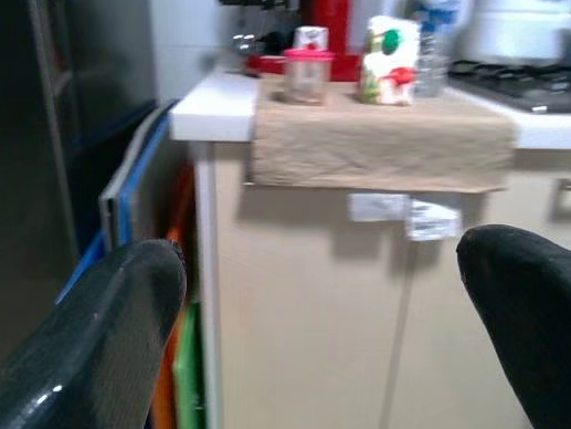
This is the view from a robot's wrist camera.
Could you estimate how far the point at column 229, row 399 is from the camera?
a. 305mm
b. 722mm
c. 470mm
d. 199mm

b

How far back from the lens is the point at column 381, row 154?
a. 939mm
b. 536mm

b

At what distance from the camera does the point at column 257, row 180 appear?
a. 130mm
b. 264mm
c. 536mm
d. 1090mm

c

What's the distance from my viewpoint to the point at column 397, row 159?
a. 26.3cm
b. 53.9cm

b

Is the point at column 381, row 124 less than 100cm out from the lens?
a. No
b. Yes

b

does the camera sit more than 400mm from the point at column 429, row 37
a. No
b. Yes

b

